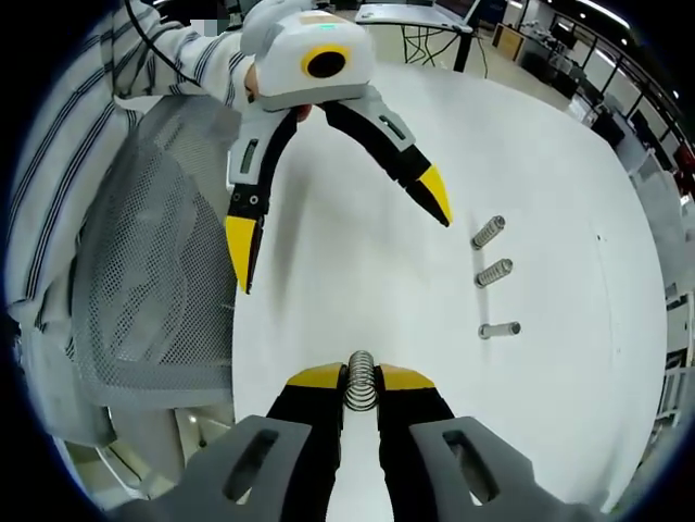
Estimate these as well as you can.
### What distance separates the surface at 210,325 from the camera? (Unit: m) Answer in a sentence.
In this image, the depth of the surface at 210,325 is roughly 0.226 m.

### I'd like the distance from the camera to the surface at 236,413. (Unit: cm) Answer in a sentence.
Seen from the camera, the surface at 236,413 lies at a depth of 18.6 cm.

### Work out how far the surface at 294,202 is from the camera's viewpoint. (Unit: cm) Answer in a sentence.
The z-distance from the camera to the surface at 294,202 is 26.3 cm.

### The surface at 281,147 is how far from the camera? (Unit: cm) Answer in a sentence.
Along the camera's viewing axis, the surface at 281,147 is 14.8 cm out.

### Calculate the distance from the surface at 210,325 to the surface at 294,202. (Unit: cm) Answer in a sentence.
Measured in 3D, the distance from the surface at 210,325 to the surface at 294,202 is 18.1 cm.

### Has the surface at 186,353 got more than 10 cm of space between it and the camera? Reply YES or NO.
YES.

